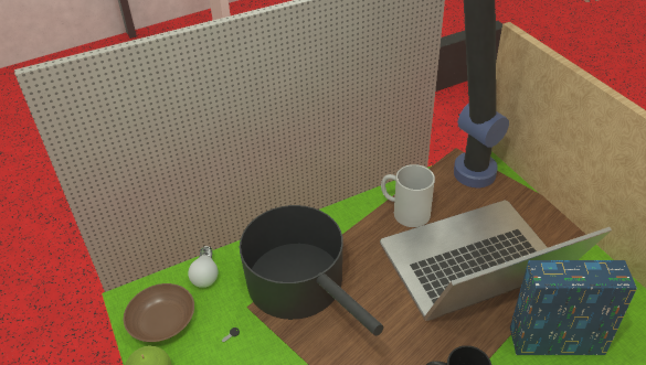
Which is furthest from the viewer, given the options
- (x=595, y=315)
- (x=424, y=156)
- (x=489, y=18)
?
(x=424, y=156)

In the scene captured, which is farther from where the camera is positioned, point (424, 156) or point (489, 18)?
point (424, 156)

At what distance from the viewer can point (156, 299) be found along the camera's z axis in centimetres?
126.8

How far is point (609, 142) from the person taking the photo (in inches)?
47.56

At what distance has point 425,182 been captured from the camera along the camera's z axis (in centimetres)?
139.4

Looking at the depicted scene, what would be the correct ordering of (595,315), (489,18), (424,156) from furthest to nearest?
1. (424,156)
2. (489,18)
3. (595,315)

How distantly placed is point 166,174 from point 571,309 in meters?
0.940

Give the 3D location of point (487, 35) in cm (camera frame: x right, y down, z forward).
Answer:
(31.5, -28.1, 118.2)

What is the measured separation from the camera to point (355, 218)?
1.423 m

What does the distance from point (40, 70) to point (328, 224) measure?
633mm

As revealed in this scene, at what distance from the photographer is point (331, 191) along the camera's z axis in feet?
5.979

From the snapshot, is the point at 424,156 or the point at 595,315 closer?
the point at 595,315

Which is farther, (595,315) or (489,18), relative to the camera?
(489,18)

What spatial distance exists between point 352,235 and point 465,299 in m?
0.309

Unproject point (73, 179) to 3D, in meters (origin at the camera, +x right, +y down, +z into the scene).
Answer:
(-0.547, -0.008, 1.399)

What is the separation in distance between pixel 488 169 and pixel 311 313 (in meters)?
0.558

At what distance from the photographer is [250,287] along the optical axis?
123.1 cm

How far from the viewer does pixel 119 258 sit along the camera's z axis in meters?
1.605

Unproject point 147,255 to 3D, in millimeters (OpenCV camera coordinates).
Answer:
(-450, 186, 1642)

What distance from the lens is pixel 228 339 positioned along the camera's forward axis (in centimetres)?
120.4

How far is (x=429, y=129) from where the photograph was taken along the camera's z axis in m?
1.855

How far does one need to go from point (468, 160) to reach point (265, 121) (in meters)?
0.501

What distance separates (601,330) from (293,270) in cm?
59.4
